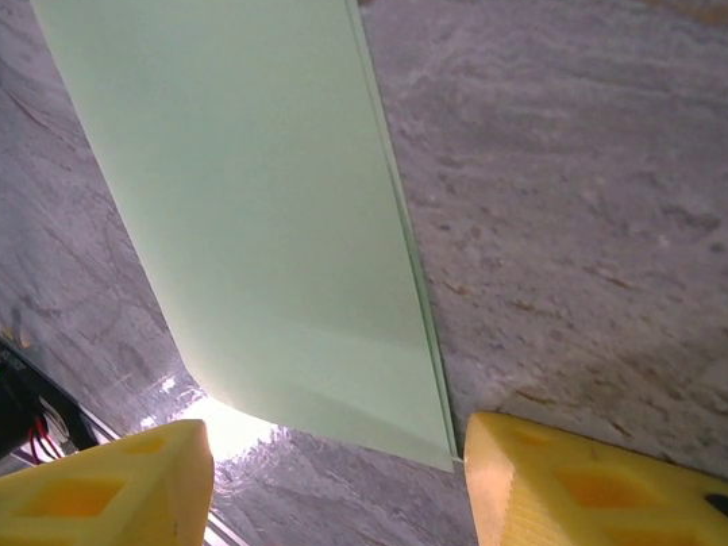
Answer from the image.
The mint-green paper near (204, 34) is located 0.077 m from the end effector's fingertips.
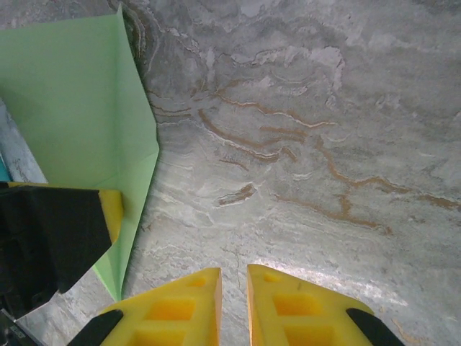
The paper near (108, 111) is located 0.156 m from the end effector's fingertips.
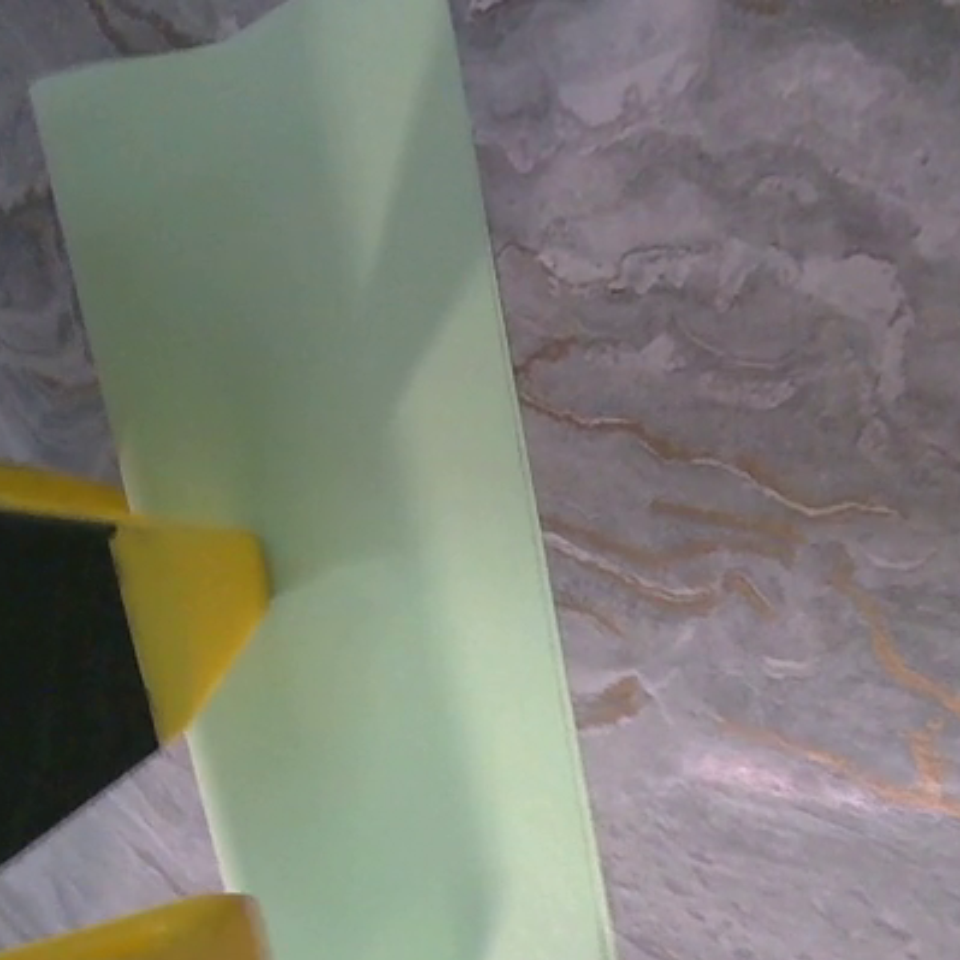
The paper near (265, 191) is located 0.140 m from the end effector's fingertips.
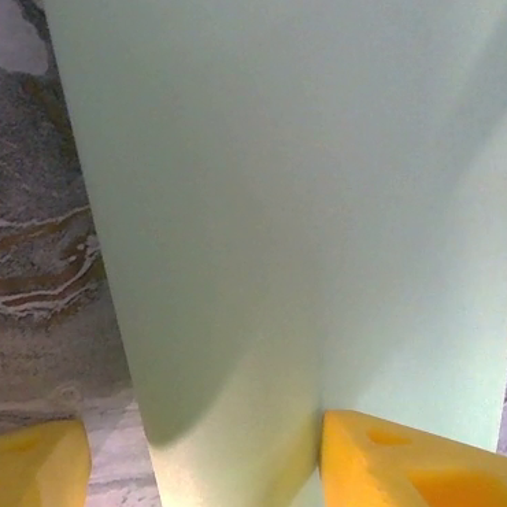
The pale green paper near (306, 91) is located 0.061 m from the end effector's fingertips.
